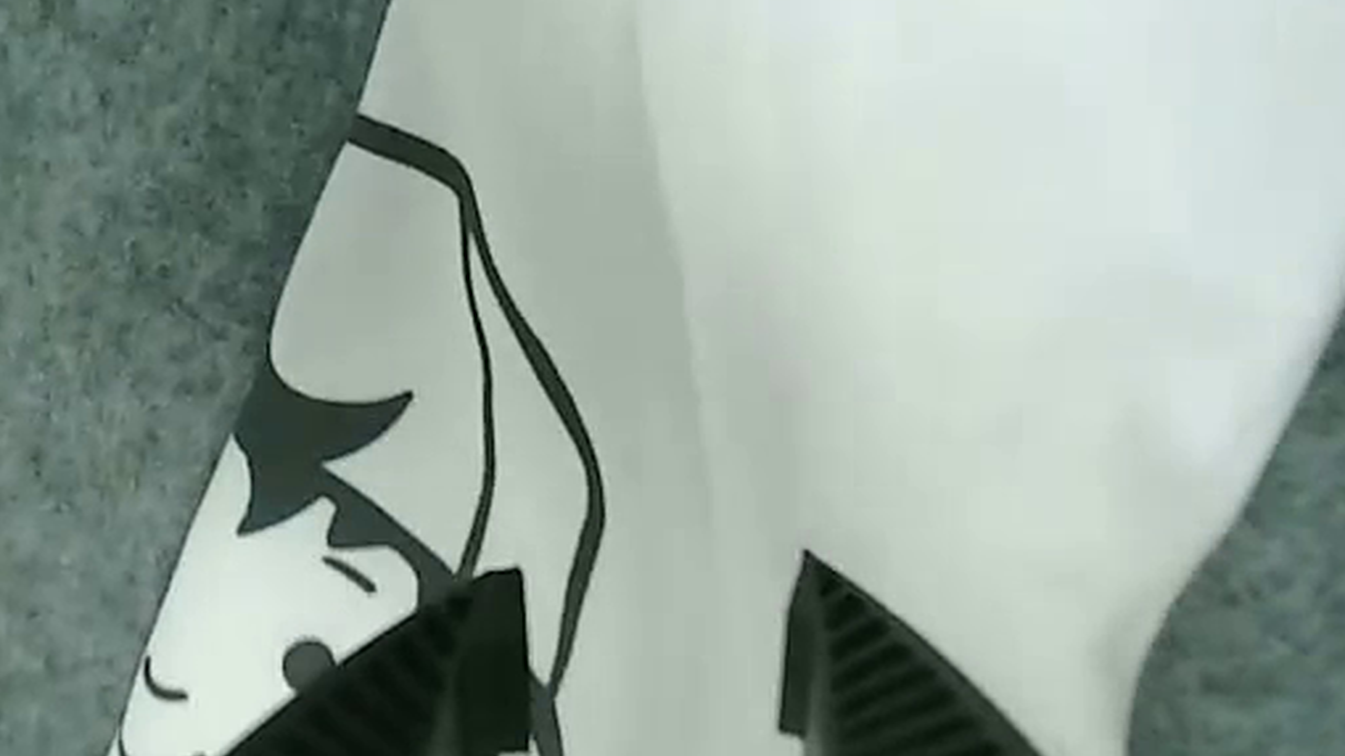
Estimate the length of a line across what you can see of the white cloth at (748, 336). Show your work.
Physical span: about 13.3 cm
Opposite edges: (331, 180), (1229, 517)
Apparent span = sqrt((1229 - 331)^2 + (517 - 180)^2) = 959 px
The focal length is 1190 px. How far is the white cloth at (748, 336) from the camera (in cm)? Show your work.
Distance from the camera = focal length * physical span / apparent span = 1190 * 13.3 / 959 = 16.5 cm
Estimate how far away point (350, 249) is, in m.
0.180
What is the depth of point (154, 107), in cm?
18.3
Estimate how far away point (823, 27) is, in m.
0.154
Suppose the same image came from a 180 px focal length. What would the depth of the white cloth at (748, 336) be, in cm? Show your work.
Distance from the camera = focal length * physical span / apparent span = 180 * 13.3 / 959 = 2.5 cm
